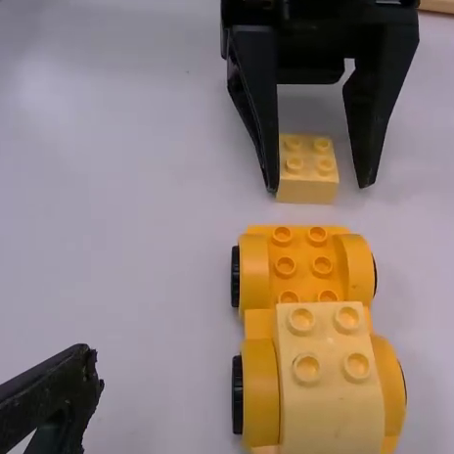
When painting this scene from back to front, would the studded yellow block at pixel x=308, y=174 be painted before the pale yellow block at pixel x=332, y=397?
1. no 2. yes
2
With only the camera's flash lighting them and equally reflective surfaces, which should I tell someone will look dimmer, the studded yellow block at pixel x=308, y=174 or the pale yellow block at pixel x=332, y=397?
1. the studded yellow block 2. the pale yellow block
1
